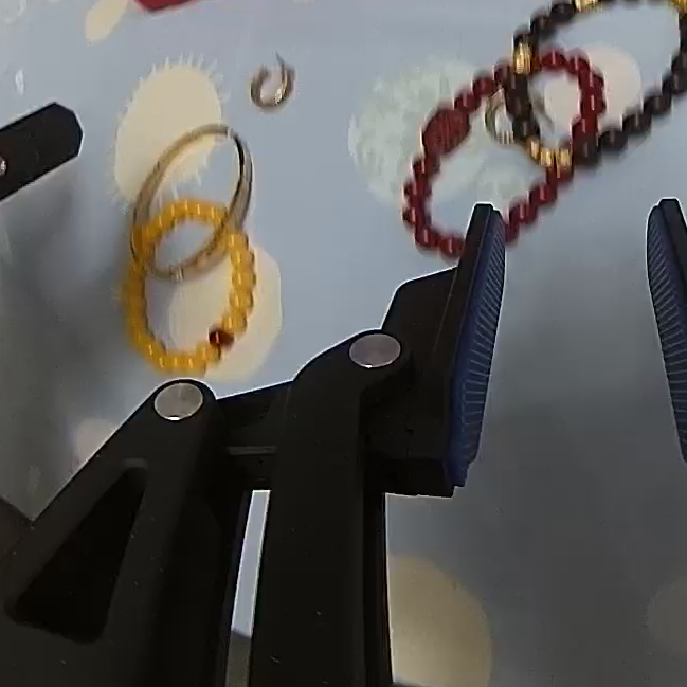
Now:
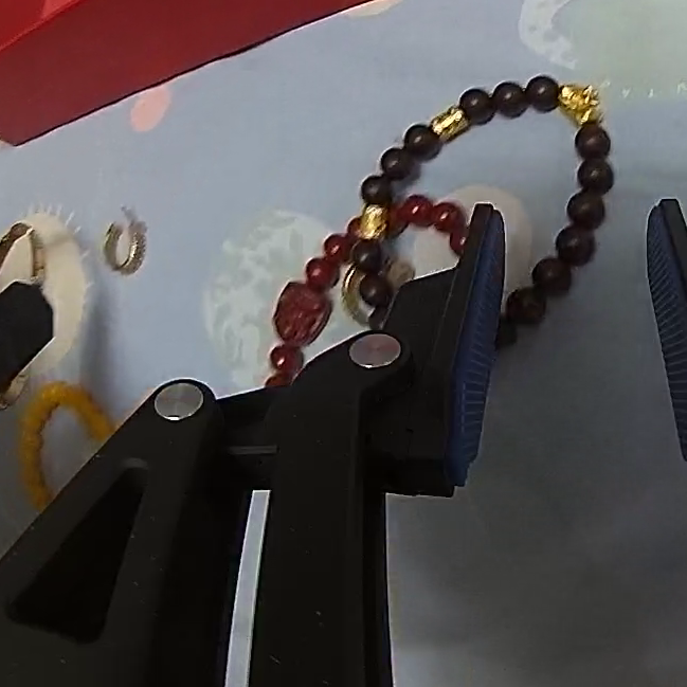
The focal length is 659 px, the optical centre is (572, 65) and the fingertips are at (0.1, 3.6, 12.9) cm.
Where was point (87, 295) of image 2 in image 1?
[225, 128]
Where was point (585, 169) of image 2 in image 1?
[685, 39]
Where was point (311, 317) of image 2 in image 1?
[456, 133]
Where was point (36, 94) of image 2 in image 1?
out of view
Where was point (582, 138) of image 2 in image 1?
[684, 19]
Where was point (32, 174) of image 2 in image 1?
[166, 35]
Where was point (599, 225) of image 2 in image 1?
out of view
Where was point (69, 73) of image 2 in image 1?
out of view
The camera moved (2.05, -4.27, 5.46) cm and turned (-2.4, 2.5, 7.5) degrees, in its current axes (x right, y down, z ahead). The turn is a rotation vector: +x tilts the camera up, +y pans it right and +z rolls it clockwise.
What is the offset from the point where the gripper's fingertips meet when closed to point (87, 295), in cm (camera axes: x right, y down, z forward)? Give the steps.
Match in image 1: (225, 128)
Lens distortion: too large to triangulate
Estimated depth ≈ 16.1 cm
Right of the camera ≈ -15.8 cm
Down from the camera ≈ 7.5 cm
Offset = (right, down, depth) − fingertips = (-15.8, 7.5, 16.1) − (0.1, 3.6, 12.9) = (-15.9, 3.9, 3.2) cm
If I closed now, would that point be between the fingertips? no
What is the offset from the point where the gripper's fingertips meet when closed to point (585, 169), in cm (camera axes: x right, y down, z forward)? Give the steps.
Match in image 1: (685, 39)
Lens distortion: small
Without the rotation = (685, 39) rotated by (2.4, -2.5, -7.5) degrees = (650, -1)
Shift in y = -1 − 169 = -170 px
Pixels from centre = -1 − 65 = -66 px
Depth = (focal length × move down − pixels from centre × move ahead) / shift = (659 × (-4.27) − (-66) × 5.46) / (-170) = (-2813.93 − (-360.36)) / (-170) = -2453.57 / (-170) = 14.4 cm
Right of the camera = (x − centre x) × depth / focal length = (585 − 572) × 14.4 / 659 = 0.3 cm
Down from the camera = (y − centre y) × depth / focal length = (169 − 65) × 14.4 / 659 = 2.3 cm
Offset = (right, down, depth) − fingertips = (0.3, 2.3, 14.4) − (0.1, 3.6, 12.9) = (0.2, -1.3, 1.5) cm
If I closed now, would that point be between the fingertips? no
